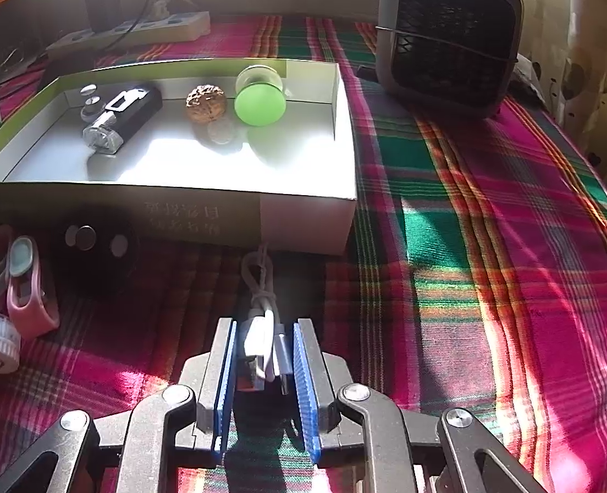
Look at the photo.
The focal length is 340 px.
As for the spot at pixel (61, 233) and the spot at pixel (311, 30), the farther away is the spot at pixel (311, 30).
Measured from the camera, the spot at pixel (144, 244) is 15 centimetres away.
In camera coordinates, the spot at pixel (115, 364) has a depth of 11 centimetres.
